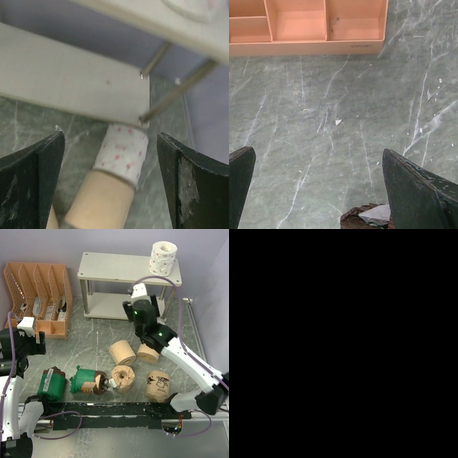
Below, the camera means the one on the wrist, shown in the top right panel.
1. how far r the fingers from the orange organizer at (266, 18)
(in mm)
The fingertips are 268 millimeters from the orange organizer at (266, 18).
